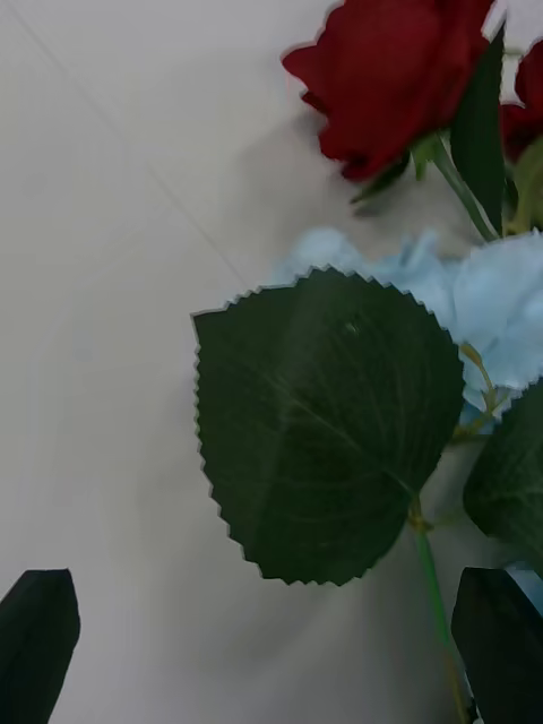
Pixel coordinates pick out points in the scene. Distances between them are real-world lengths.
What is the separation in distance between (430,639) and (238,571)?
3.64 inches

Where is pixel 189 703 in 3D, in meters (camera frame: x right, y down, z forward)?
(-0.030, 0.130, 0.167)

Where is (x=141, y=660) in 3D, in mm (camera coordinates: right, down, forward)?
(-48, 113, 166)

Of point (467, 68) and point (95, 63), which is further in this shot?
point (95, 63)

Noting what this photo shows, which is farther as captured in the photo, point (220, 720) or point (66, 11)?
point (66, 11)

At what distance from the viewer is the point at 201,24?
0.226m

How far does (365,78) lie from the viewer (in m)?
0.170

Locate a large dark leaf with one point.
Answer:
(329,425)

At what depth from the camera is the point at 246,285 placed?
0.205m

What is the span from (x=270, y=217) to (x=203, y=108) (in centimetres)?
6.5

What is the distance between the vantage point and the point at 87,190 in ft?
0.640

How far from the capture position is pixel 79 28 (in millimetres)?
209

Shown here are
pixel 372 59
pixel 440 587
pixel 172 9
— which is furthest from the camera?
pixel 172 9

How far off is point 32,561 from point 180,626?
0.201 ft

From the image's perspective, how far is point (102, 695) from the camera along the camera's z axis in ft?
0.527

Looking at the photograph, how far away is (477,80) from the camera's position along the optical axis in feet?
0.539

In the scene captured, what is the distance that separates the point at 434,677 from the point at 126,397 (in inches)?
7.08

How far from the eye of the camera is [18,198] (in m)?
0.187
